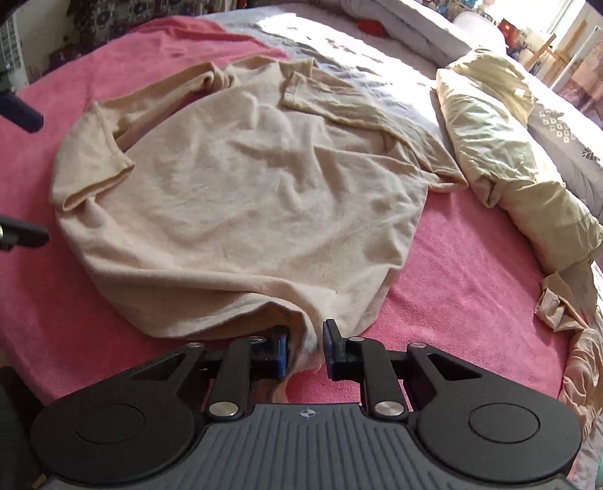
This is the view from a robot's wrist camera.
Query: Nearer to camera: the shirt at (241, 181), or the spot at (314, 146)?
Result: The shirt at (241, 181).
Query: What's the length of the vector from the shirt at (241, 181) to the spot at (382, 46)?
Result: Approx. 73.4 centimeters.
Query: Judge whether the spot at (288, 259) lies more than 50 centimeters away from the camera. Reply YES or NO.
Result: NO.
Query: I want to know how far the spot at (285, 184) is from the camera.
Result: Approx. 27.1 centimeters.
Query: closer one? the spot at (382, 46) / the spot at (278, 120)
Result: The spot at (278, 120).
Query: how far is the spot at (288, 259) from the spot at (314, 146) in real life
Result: Approx. 14.9 centimeters.
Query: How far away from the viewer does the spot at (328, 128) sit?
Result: Approx. 33.5 centimeters.
